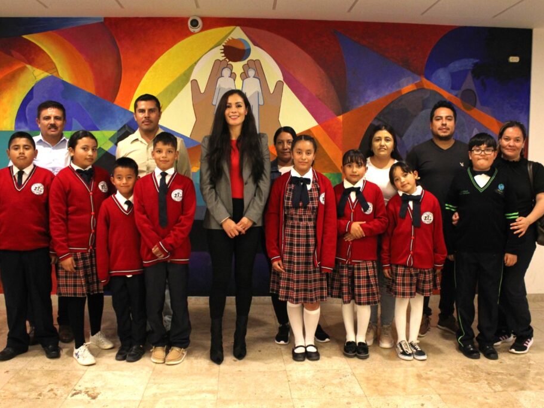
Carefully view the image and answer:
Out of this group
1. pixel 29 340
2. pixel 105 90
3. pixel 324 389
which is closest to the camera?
pixel 324 389

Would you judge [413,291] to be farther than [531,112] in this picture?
No

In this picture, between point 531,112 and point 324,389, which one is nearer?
point 324,389

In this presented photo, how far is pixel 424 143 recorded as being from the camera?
3298mm

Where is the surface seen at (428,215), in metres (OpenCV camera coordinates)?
(1.00, 0.07, 2.89)

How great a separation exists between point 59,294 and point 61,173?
2.52ft

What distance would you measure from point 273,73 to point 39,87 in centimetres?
206

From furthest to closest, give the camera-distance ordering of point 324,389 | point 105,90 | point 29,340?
point 105,90 → point 29,340 → point 324,389

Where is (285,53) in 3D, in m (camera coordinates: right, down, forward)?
(0.12, -1.33, 3.97)

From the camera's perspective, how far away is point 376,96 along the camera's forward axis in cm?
404

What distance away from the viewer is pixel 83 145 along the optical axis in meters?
2.81

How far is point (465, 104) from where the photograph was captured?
4112mm

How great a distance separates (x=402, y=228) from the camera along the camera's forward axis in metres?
2.88

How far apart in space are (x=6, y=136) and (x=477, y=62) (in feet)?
14.0

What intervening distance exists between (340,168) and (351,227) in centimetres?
133

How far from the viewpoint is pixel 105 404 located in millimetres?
2343

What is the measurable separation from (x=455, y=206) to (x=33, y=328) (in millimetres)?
3110

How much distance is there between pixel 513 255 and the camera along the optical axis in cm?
292

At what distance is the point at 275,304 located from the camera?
10.6 ft

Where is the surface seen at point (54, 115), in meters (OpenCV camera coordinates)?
(-1.48, -0.61, 3.05)

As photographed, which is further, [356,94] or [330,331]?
[356,94]

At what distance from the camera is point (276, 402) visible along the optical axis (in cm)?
238

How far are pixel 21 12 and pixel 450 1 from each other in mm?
3493
